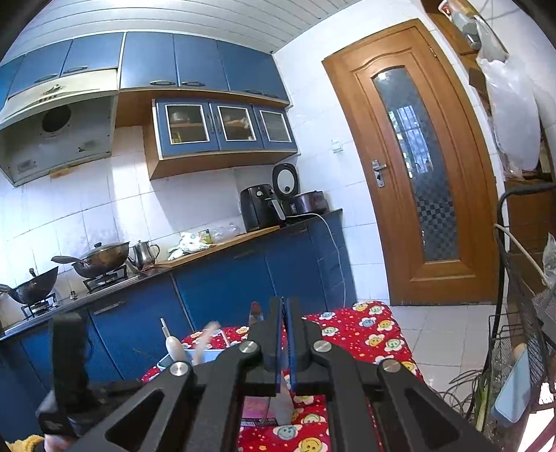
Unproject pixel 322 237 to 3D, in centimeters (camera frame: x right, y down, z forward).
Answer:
(29.7, 7.2, 146.6)

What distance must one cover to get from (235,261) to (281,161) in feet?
3.791

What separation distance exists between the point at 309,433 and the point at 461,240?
54.39 inches

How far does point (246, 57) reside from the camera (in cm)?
143.3

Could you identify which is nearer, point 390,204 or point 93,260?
point 93,260

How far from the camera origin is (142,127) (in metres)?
1.223

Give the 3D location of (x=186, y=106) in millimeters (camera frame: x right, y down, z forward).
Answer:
(-547, -731, 1143)

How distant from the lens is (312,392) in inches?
2.47

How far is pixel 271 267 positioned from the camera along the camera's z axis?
3.744 feet

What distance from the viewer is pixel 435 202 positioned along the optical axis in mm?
1123

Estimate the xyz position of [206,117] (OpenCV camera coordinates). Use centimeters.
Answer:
(-43.9, -67.7, 123.0)

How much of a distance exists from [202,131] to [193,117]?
12.0 centimetres

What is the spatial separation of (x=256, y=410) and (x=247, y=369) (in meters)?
0.248

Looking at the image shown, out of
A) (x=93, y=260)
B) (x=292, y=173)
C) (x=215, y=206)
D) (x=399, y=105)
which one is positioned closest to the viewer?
(x=93, y=260)

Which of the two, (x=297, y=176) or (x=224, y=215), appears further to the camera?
(x=297, y=176)

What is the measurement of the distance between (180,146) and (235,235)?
0.615m

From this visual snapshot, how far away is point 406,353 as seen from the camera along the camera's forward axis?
0.286m

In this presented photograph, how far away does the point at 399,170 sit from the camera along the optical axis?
4.063 ft

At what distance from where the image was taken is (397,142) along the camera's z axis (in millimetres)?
1199

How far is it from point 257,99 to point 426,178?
1272mm

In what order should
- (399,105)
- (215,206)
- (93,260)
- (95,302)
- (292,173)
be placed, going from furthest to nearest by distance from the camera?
(292,173) > (215,206) > (399,105) > (93,260) > (95,302)

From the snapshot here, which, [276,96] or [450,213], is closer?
[450,213]

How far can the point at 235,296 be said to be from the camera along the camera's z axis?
38.20 inches
